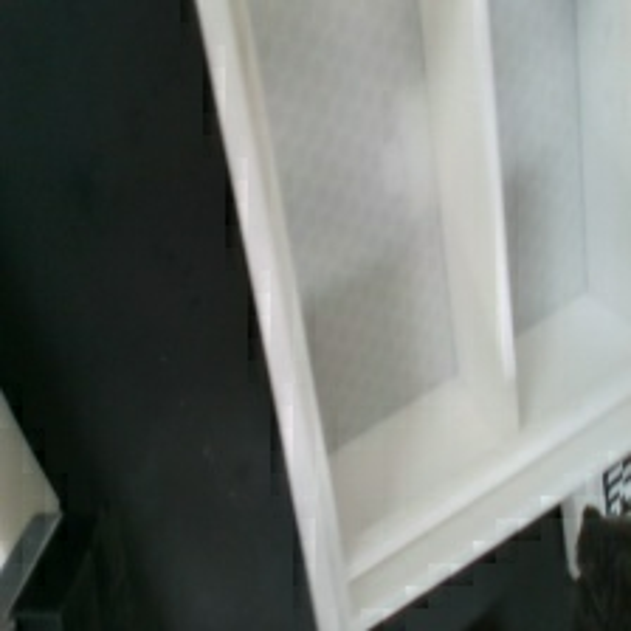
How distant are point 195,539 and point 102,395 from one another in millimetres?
49

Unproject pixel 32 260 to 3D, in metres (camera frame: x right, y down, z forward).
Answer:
(-0.098, -0.010, 0.152)

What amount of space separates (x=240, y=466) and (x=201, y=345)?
0.03 metres

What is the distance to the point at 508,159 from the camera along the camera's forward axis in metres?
0.18

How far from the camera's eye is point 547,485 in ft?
0.46

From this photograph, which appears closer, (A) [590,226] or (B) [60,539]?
(B) [60,539]

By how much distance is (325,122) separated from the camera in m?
0.16

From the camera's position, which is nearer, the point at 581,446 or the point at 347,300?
the point at 581,446

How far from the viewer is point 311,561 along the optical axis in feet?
0.40

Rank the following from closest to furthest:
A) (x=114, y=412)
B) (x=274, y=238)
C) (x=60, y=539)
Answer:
(x=60, y=539) → (x=274, y=238) → (x=114, y=412)

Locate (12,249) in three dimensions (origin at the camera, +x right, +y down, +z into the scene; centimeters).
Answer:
(-10.4, -1.2, 15.0)

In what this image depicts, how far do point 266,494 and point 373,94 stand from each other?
0.327ft

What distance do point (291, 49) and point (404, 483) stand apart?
0.313 feet

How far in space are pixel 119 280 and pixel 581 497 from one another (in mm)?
203

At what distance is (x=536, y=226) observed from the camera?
0.18 metres

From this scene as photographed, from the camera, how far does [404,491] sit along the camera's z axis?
0.16m

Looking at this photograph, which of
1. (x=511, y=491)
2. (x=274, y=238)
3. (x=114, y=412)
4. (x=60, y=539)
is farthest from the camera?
(x=114, y=412)

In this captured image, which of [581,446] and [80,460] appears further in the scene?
[80,460]

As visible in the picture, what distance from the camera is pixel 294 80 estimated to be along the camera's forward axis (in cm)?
15.6

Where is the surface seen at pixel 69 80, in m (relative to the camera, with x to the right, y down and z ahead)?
(-0.081, -0.042, 0.145)

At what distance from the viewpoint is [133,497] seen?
0.574 feet

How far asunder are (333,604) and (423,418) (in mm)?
68

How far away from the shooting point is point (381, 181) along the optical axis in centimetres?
16.9
